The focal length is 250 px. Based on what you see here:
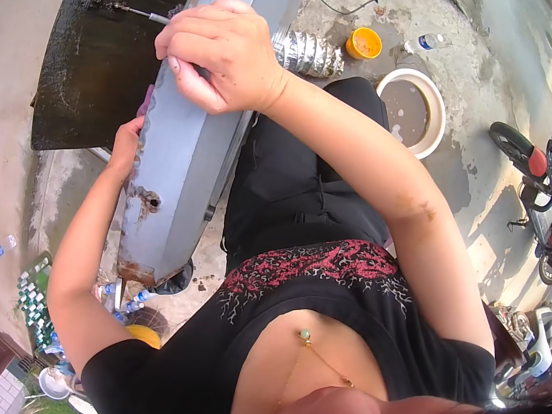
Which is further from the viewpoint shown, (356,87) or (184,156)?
(356,87)

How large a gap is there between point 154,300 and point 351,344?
1473mm

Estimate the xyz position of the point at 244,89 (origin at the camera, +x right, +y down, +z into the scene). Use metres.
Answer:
(-0.022, -0.090, 0.178)

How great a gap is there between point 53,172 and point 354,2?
5.000 feet

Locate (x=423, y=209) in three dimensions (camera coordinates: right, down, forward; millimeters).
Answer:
(153, 3, 228)

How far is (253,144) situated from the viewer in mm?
488

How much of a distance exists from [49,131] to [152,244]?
0.341 metres

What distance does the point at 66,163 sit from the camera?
77.2cm

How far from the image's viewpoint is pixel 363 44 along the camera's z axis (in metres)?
0.849

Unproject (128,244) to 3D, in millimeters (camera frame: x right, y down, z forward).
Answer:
(-164, 44, 249)

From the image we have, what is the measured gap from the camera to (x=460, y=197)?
3.615 ft

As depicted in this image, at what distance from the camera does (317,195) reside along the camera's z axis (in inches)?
18.47

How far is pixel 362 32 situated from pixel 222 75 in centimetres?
92.0

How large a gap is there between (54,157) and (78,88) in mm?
714

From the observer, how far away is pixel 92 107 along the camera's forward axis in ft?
1.212

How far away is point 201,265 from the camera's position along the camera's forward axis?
1.207 metres

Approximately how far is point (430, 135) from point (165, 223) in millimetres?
1113

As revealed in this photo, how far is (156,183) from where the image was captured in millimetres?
225

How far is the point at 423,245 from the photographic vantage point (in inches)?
8.76
